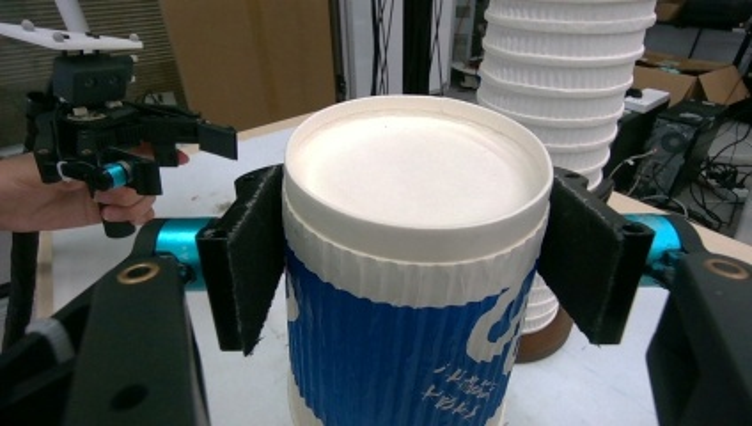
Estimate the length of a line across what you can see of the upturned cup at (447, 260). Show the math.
Real size ≈ 5.3 cm
Endpoints: (288, 260), (536, 260)
Size in pixels = 536 - 288 = 248 px
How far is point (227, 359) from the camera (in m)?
0.278
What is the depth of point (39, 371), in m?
0.062
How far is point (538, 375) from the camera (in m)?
0.261
